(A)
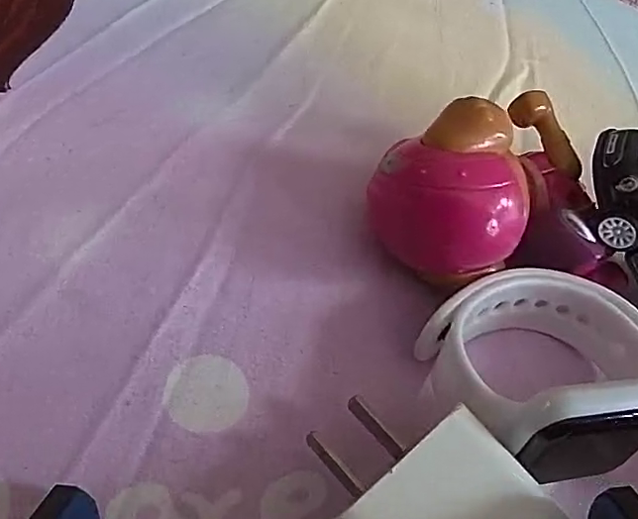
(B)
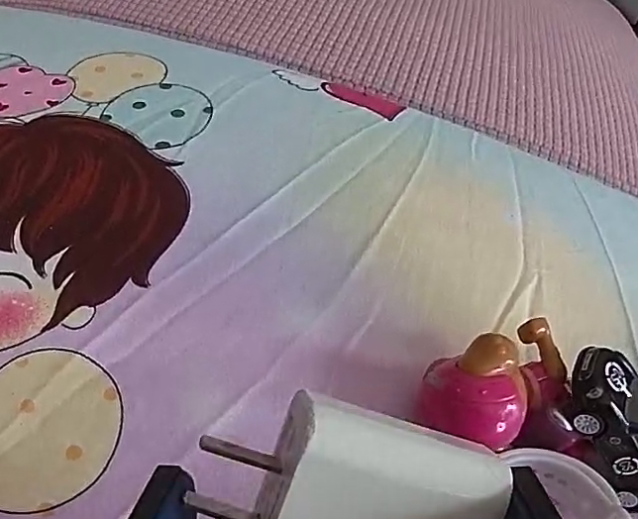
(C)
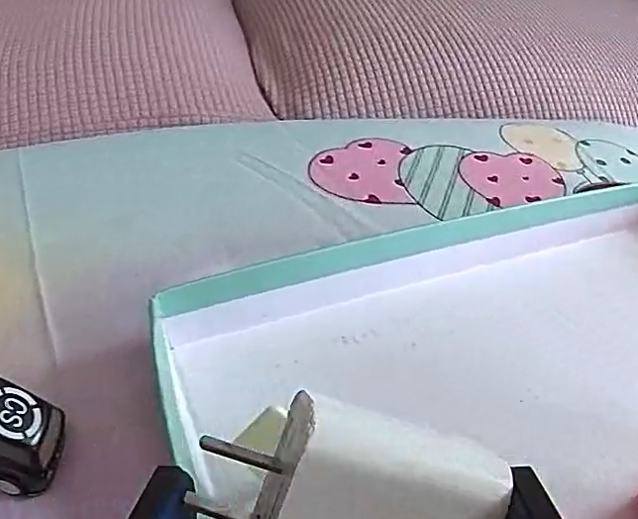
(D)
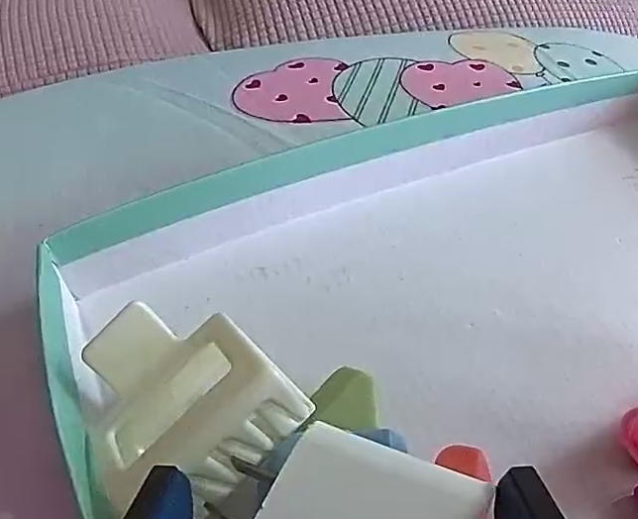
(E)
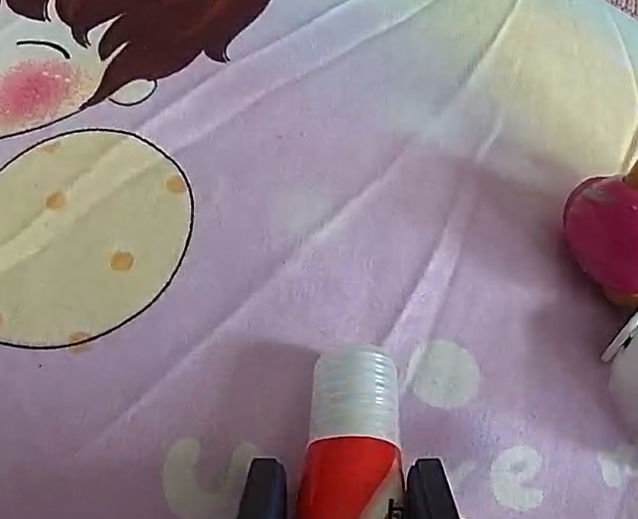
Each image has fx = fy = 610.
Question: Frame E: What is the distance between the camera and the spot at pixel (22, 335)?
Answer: 0.125 metres

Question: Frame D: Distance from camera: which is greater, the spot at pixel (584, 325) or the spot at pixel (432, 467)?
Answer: the spot at pixel (584, 325)

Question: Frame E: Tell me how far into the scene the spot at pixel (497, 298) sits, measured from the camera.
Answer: 0.159 metres

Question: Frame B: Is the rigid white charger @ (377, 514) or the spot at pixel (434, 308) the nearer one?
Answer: the rigid white charger @ (377, 514)

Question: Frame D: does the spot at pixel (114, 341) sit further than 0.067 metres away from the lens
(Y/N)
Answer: Y

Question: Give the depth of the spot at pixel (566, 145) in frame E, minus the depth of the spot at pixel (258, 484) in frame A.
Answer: 0.080 metres

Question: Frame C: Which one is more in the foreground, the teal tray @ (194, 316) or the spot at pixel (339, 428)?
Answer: the spot at pixel (339, 428)

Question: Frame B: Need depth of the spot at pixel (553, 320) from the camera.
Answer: 0.264 metres

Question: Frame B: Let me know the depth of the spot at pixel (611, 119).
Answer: 0.438 metres

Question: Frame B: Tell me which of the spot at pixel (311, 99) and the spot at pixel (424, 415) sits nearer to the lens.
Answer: the spot at pixel (424, 415)

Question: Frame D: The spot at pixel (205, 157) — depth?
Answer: 0.254 metres

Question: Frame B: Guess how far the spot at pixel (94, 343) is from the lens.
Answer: 0.215 metres

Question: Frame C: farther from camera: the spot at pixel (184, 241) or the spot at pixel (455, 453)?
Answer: the spot at pixel (184, 241)

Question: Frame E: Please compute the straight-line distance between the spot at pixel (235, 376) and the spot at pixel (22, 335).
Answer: 0.050 metres

